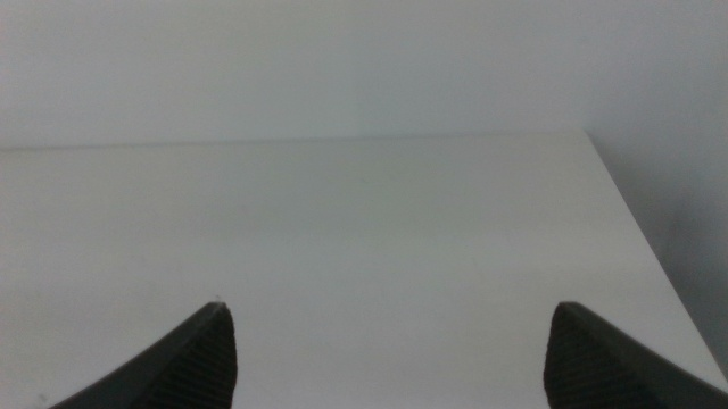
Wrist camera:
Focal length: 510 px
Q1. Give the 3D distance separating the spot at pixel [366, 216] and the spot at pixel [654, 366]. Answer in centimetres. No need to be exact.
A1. Close to 42 cm.

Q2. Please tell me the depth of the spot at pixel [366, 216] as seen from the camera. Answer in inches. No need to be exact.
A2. Around 20 in.

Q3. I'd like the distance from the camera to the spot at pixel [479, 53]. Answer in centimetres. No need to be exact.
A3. The depth is 56 cm.

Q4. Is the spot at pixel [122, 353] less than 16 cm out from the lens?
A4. Nope

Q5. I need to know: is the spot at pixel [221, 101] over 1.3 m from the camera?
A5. Nope

